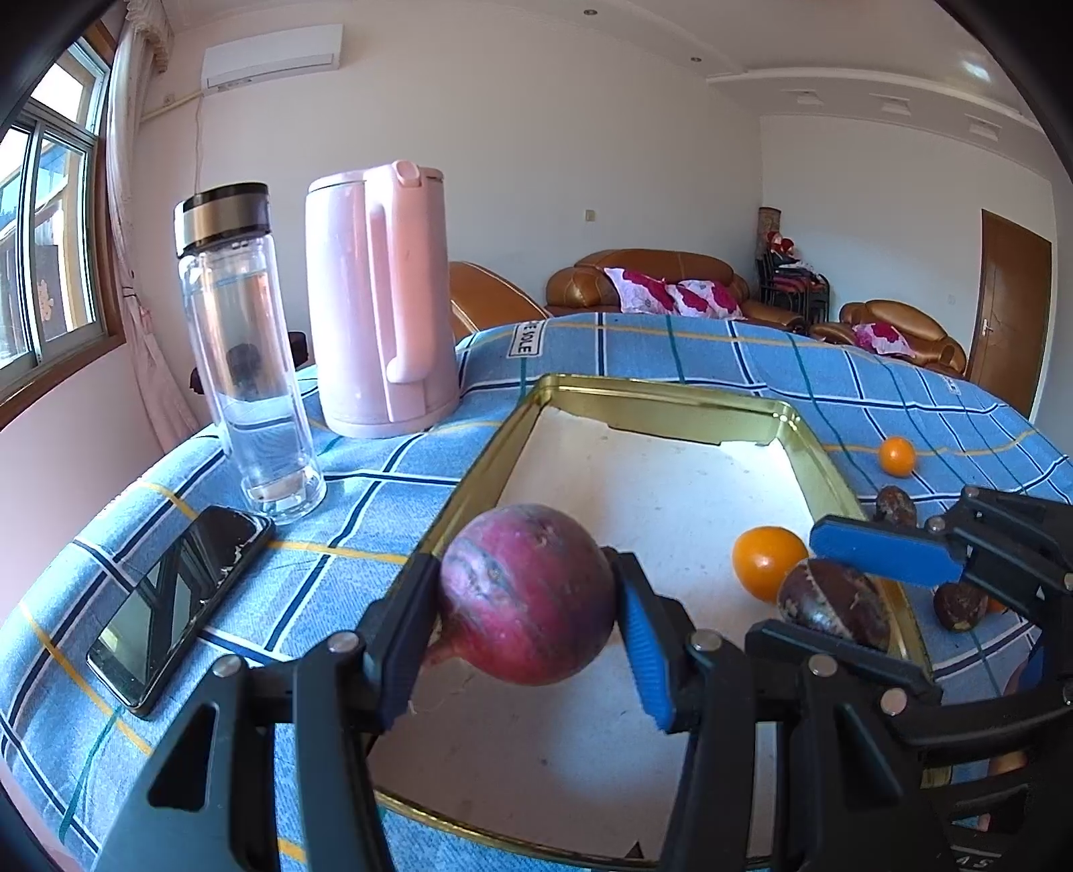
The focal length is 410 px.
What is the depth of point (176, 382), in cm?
154.1
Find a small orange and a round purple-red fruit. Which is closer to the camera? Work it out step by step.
Small orange: pixel (767, 559), depth ~ 15.5 cm
Round purple-red fruit: pixel (529, 593), depth ~ 9.1 cm
Compare the depths: 9.1 < 15.5
Closer: round purple-red fruit
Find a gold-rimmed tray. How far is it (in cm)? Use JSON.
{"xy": [670, 483], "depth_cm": 25.4}
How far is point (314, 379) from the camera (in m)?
0.401
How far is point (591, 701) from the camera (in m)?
0.132
